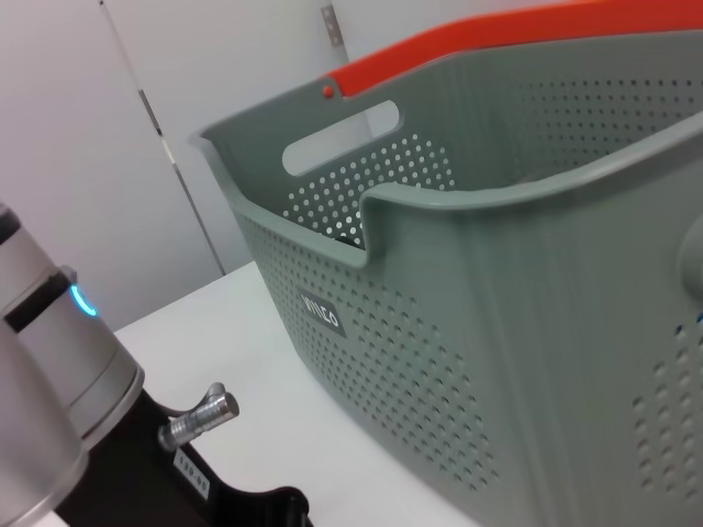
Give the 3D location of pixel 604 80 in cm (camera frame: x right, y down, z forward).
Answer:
(16.5, -12.5, 45.0)

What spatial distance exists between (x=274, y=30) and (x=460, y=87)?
311 millimetres

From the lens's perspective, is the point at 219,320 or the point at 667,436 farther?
the point at 219,320

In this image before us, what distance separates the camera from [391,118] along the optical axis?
0.779 m

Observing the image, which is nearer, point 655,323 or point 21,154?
point 655,323

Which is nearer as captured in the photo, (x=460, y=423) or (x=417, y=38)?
(x=460, y=423)

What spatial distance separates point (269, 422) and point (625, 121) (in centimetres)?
32.1

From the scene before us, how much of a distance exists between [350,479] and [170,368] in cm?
25.9

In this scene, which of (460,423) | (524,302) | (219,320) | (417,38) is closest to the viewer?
(524,302)

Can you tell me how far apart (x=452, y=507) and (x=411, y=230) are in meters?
0.188

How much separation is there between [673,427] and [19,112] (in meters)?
0.690

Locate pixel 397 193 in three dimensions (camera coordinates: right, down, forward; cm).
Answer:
(1.3, -2.5, 22.2)

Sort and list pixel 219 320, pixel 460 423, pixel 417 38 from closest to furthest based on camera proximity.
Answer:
1. pixel 460 423
2. pixel 417 38
3. pixel 219 320

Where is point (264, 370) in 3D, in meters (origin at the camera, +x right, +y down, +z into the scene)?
(-0.076, 0.084, 0.542)

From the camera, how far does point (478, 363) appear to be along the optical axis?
0.246 metres

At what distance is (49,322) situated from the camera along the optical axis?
0.230 m

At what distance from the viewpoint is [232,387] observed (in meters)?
0.534

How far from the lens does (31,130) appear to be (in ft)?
2.339

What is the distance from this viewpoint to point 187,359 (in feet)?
1.975

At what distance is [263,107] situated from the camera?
1.634ft

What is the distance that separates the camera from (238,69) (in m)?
0.771

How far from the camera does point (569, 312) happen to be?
21.5 centimetres

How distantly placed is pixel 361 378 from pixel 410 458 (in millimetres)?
52
